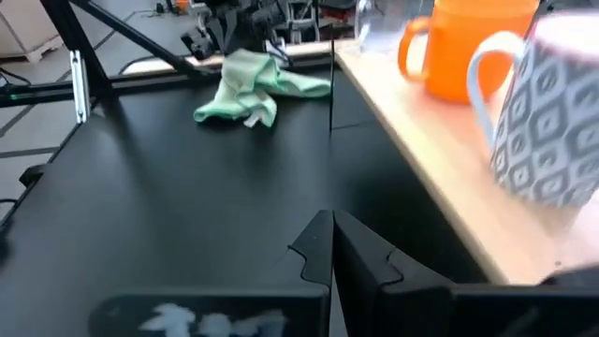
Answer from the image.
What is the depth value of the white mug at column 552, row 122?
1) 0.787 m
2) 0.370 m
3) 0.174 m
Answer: 3
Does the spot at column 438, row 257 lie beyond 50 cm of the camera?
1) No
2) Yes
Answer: 1
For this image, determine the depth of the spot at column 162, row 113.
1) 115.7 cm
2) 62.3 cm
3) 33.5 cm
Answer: 2
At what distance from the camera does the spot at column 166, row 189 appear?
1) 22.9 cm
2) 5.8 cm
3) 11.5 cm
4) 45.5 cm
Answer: 4
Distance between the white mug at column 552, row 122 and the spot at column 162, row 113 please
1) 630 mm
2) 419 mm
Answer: 1
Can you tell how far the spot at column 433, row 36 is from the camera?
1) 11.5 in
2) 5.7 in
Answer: 1
